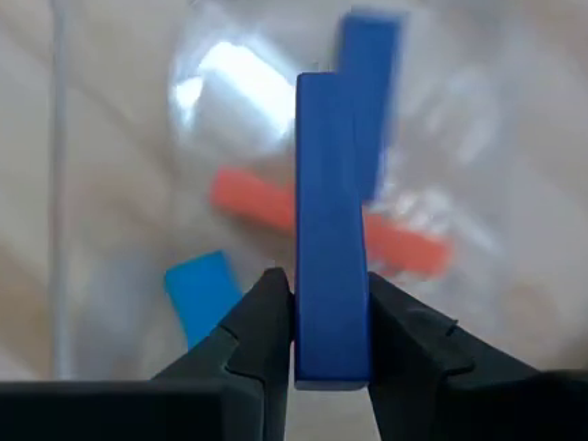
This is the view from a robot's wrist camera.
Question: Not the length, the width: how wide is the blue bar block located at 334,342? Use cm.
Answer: About 1.4 centimeters across.

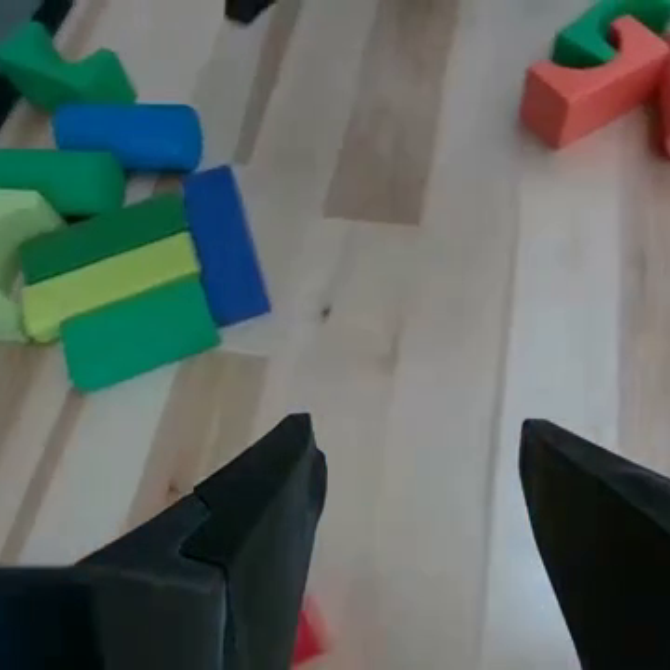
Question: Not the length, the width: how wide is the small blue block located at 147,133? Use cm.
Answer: About 3.1 centimeters across.

